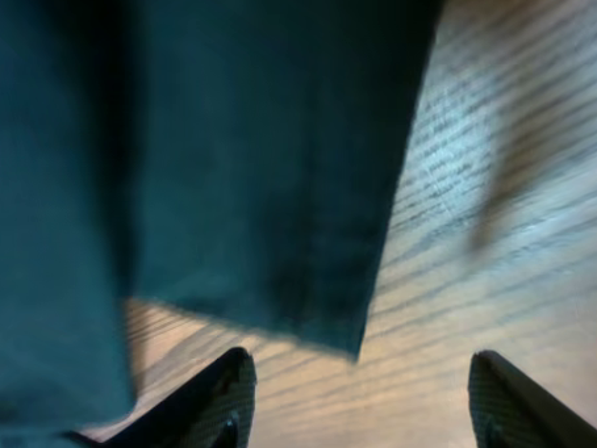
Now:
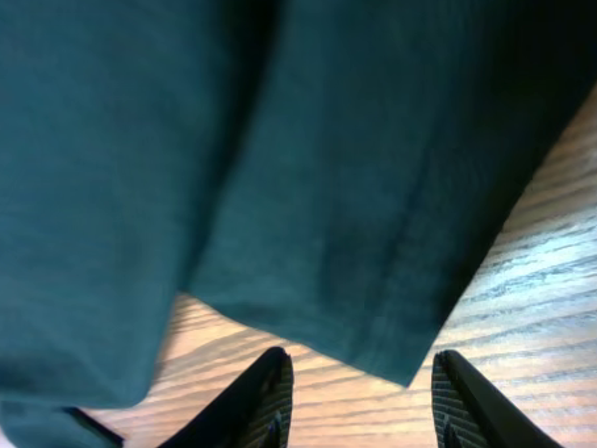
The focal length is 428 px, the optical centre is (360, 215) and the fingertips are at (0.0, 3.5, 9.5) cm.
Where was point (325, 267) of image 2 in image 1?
[252, 250]
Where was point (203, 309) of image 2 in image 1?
[158, 313]
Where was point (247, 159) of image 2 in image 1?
[148, 151]
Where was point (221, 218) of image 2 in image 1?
[147, 215]
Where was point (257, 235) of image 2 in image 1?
[182, 228]
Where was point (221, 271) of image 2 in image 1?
[157, 270]
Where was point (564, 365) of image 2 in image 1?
[509, 309]
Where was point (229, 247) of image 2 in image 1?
[159, 245]
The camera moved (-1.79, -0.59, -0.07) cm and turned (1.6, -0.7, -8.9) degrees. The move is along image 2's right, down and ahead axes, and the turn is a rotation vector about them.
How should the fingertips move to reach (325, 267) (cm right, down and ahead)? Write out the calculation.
Match in image 1: (252, 250)
Lens distortion: small
Corrected for the turn = (252, 250) rotated by (-1.6, 0.7, 8.9) degrees = (252, 245)
Shift in x = 252 - 325 = -73 px
Pixels from centre = 252 - 360 = -108 px
Depth = (focal length × move right - pixels from centre × move ahead) / shift = (428 × (-1.79) - (-108) × (-0.07)) / (-73) = (-766.12 - 7.56) / (-73) = -773.68 / (-73) = 10.6 cm
Right of the camera = (x - centre x) × depth / focal length = (325 - 360) × 10.6 / 428 = -0.9 cm
Down from the camera = (y - centre y) × depth / focal length = (267 - 215) × 10.6 / 428 = 1.3 cm
From the fingertips = (right, down, depth) - fingertips = (-0.9, 1.3, 10.6) - (0.0, 3.5, 9.5) = (-0.9, -2.2, 1.1) cm
Would the fingertips close on that exact spot? no
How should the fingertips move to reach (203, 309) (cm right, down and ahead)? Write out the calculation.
Match in image 1: (158, 313)
Lens distortion: small
Corrected for the turn = (158, 313) rotated by (-1.6, 0.7, 8.9) degrees = (150, 293)
Shift in x = 150 - 203 = -53 px
Pixels from centre = 150 - 360 = -210 px
Depth = (focal length × move right - pixels from centre × move ahead) / shift = (428 × (-1.79) - (-210) × (-0.07)) / (-53) = (-766.12 - 14.7) / (-53) = -780.82 / (-53) = 14.7 cm
Right of the camera = (x - centre x) × depth / focal length = (203 - 360) × 14.7 / 428 = -5.4 cm
Down from the camera = (y - centre y) × depth / focal length = (309 - 215) × 14.7 / 428 = 3.2 cm
From the fingertips = (right, down, depth) - fingertips = (-5.4, 3.2, 14.7) - (0.0, 3.5, 9.5) = (-5.4, -0.3, 5.2) cm
Would the fingertips close on that exact spot? no
